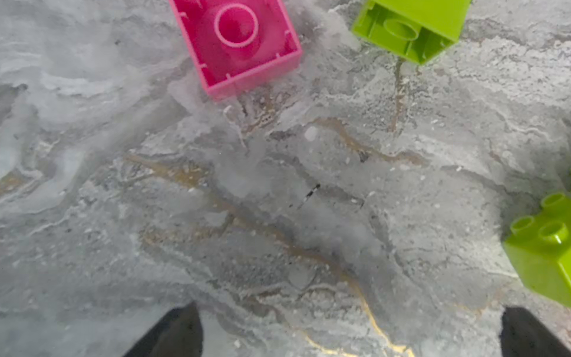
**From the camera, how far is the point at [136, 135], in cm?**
14.3cm

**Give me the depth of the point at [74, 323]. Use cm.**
14.5cm

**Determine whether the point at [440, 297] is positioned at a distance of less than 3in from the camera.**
no

